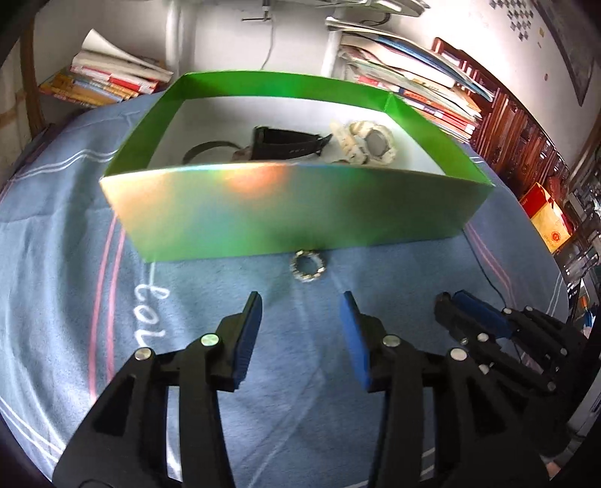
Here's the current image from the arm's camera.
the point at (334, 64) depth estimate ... 40 cm.
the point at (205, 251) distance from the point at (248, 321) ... 6 cm.
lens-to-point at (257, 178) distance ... 10 cm.
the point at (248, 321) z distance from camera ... 9 cm.
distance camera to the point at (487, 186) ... 14 cm.
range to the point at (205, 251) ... 13 cm.
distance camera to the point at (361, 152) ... 22 cm.
